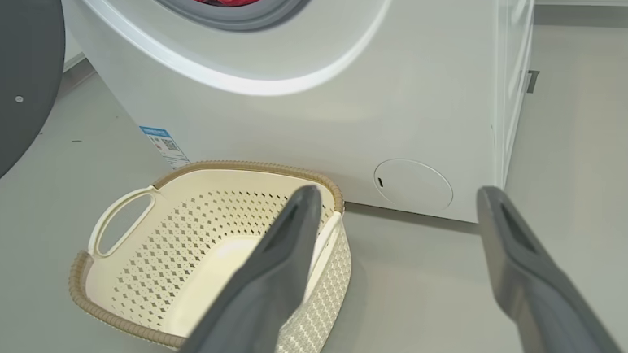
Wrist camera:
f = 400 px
Query: Find the white washing machine and give the pixel.
Result: <351, 31>
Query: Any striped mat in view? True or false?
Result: false
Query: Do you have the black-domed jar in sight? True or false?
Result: false
